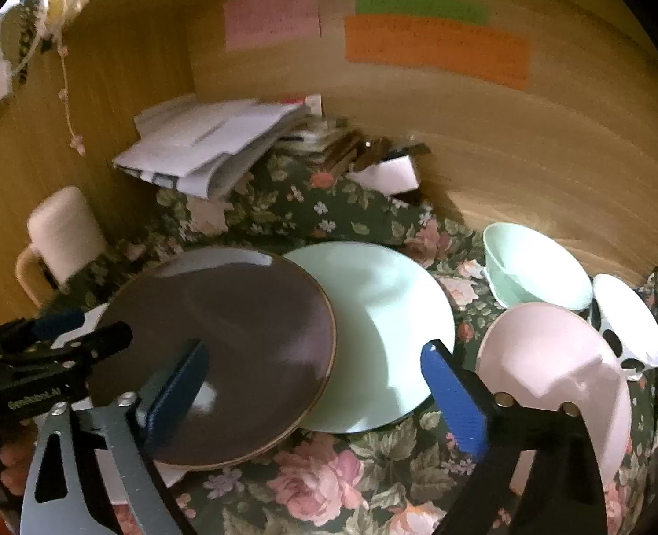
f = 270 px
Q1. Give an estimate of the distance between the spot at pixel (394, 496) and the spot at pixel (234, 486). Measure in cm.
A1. I'd say 9.8 cm.

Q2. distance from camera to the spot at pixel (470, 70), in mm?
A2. I'd say 200 mm.

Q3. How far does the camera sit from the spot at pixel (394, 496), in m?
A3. About 0.118 m from the camera.

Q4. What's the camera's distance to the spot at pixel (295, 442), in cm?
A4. 14.7 cm from the camera.

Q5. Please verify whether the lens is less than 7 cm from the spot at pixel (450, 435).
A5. no

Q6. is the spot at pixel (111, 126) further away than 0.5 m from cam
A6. no

